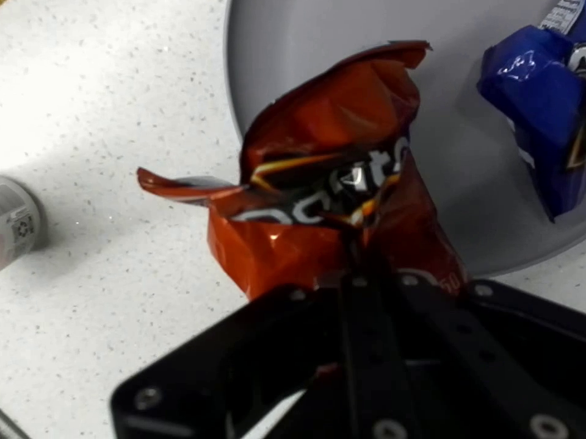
Say how much deeper the surface at (x=115, y=175) sits than the surface at (x=525, y=75). Report lengths in mm.

In this image, the surface at (x=115, y=175) is behind the surface at (x=525, y=75) by roughly 65 millimetres.

Is it the case that the surface at (x=198, y=358) is closer to the camera than the surface at (x=44, y=288)? True or false?

True.

Is the camera more than 500 millimetres away from the surface at (x=88, y=272)? True or false?

False.

